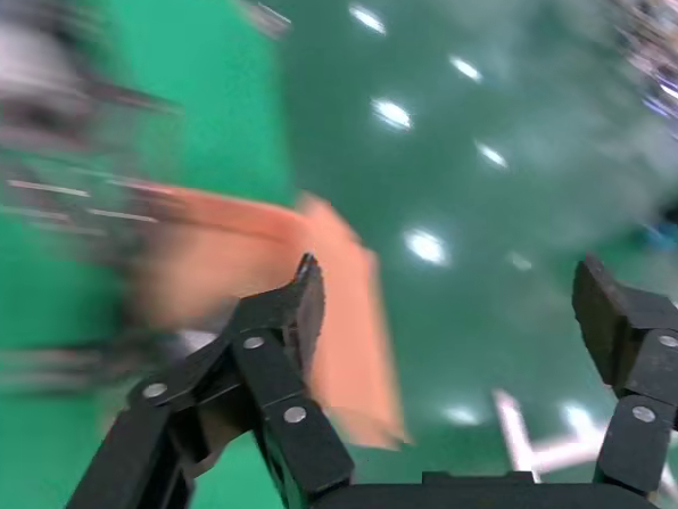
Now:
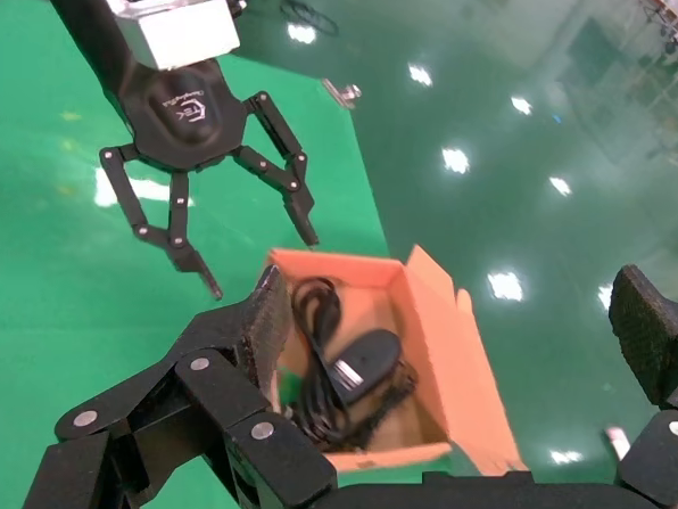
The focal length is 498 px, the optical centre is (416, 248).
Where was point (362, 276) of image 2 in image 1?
[262, 225]
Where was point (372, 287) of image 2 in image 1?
[271, 238]
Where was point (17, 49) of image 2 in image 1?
out of view
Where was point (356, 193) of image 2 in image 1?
[267, 133]
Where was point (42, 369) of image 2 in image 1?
out of view
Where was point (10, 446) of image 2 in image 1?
out of view
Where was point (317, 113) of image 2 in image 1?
[235, 39]
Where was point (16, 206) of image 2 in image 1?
out of view
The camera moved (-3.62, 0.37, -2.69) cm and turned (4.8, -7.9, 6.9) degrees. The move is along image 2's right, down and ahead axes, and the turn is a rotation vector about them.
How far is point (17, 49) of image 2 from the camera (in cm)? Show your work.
In image 1: out of view, so can't triangulate
Depth by eye ~ 64.0 cm
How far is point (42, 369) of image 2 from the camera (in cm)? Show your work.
In image 1: out of view, so can't triangulate
Depth by eye ~ 43.8 cm
